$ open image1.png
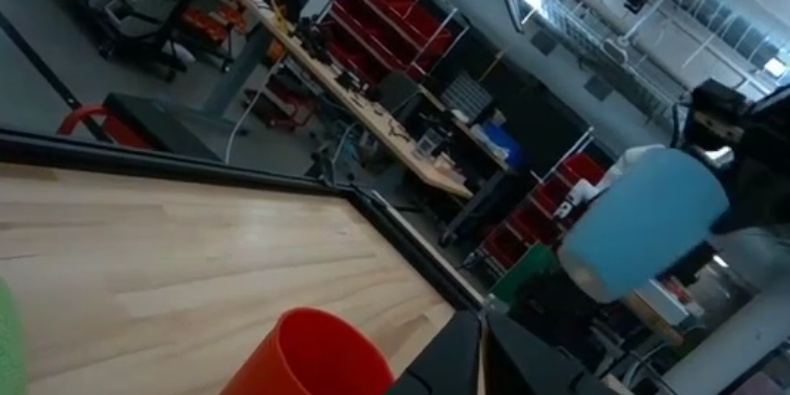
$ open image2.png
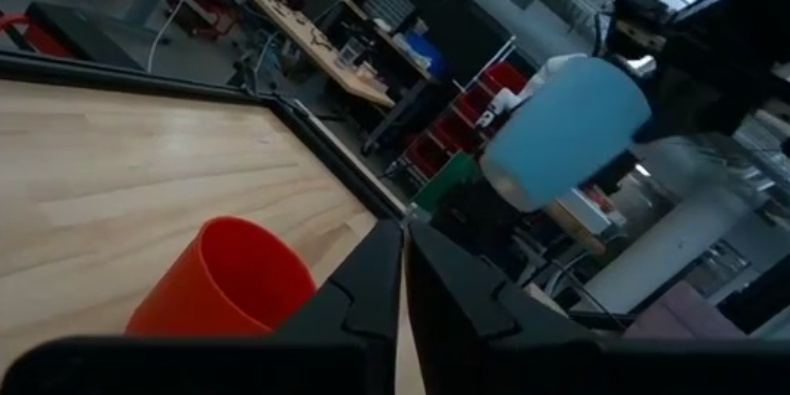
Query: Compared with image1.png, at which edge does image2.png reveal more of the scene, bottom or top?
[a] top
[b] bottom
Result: [b] bottom
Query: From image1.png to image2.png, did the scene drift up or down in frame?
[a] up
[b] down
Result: [a] up
